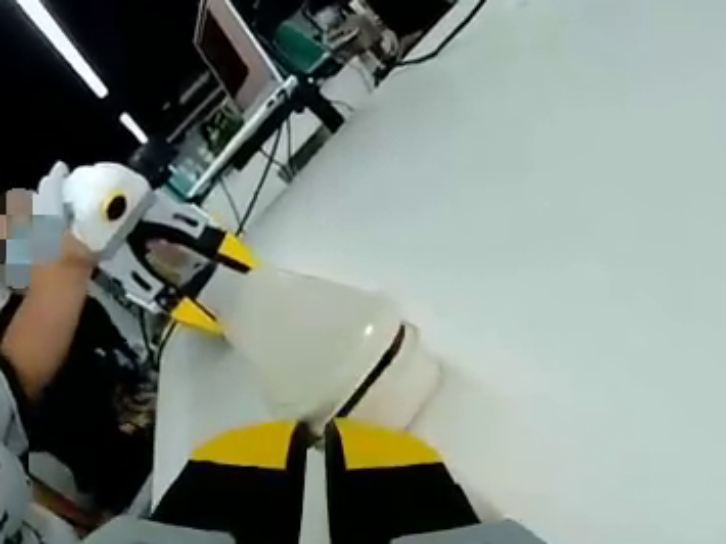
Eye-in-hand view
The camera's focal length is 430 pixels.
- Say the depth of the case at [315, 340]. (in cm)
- about 14.7 cm
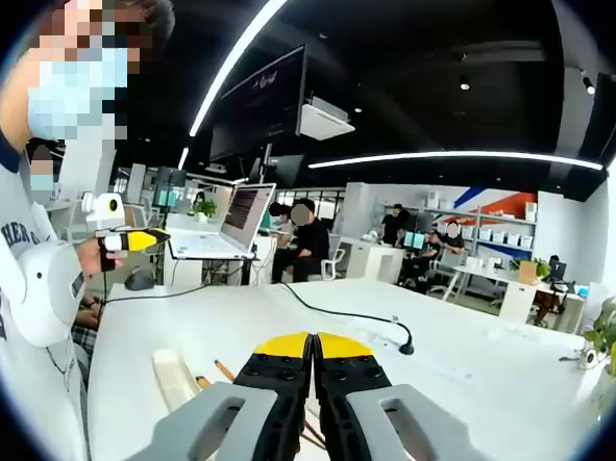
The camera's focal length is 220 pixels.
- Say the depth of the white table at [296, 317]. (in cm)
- about 55.1 cm
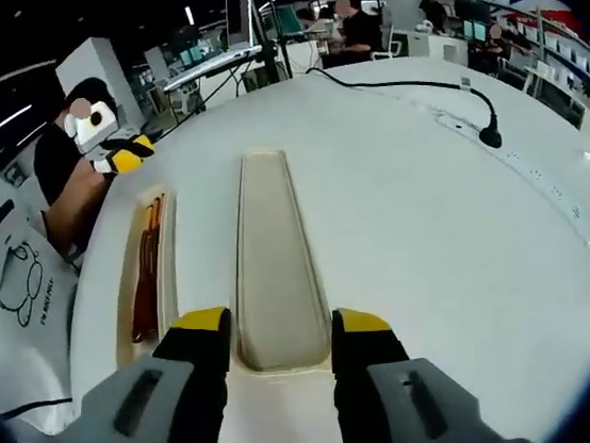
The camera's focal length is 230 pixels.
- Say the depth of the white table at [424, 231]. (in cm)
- about 15.7 cm
